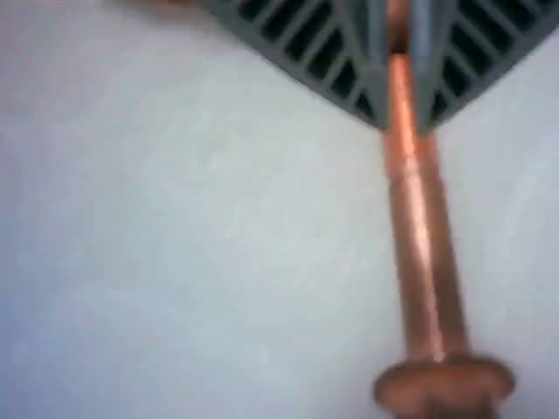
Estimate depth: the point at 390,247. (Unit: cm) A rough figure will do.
about 17 cm
